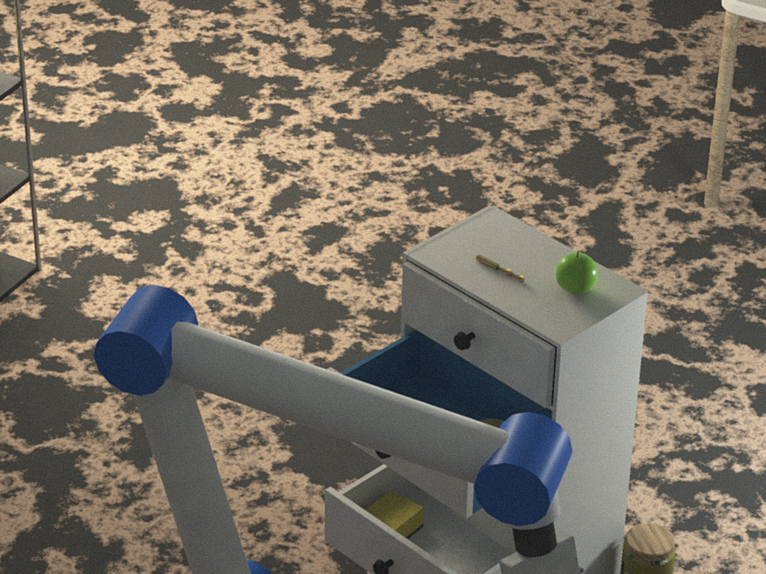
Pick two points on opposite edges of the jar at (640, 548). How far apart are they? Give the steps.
Actual size ≈ 8.0 cm
Edge pixels: (622, 548), (675, 548)
Size in the image = 675 - 622 = 53 px
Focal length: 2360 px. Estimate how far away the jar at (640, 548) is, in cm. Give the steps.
Depth = focal length × actual size / size in the image = 2360 × 8.0 / 53 = 356.2 cm
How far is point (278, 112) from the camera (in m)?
4.92
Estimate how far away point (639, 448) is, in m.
4.03
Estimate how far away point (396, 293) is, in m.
4.39
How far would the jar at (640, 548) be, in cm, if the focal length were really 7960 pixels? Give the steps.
Depth = focal length × actual size / size in the image = 7960 × 8.0 / 53 = 1201.5 cm
